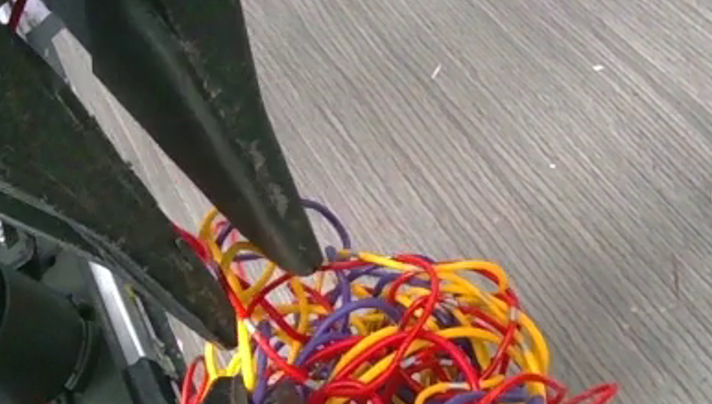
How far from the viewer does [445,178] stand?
0.348 m

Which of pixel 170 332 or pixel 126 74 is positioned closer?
pixel 126 74

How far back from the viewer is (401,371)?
156 mm

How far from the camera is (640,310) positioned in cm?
29.1

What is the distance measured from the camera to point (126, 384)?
1.170ft

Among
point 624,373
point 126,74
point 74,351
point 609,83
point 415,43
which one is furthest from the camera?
point 415,43

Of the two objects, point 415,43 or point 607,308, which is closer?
point 607,308

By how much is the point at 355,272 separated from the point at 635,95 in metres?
0.201

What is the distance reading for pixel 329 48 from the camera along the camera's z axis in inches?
16.14

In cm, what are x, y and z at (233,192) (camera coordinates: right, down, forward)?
(-2.2, -0.1, 13.9)

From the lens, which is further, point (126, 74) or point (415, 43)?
point (415, 43)

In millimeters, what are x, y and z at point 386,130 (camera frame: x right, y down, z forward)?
(13, -32, 373)

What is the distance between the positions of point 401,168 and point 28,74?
266 millimetres

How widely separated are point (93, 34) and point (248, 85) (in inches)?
1.13

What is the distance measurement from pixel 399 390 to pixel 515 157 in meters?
0.198

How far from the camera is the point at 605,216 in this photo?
12.27 inches

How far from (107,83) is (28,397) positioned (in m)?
0.253

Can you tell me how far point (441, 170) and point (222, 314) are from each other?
21.8 cm

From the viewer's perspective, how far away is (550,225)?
319 millimetres

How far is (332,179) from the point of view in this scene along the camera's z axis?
0.372m

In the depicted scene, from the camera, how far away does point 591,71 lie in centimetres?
34.3

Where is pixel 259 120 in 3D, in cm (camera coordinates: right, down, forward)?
(-1.6, -1.3, 13.3)

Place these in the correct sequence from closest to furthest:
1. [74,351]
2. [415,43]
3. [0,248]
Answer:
[74,351]
[415,43]
[0,248]
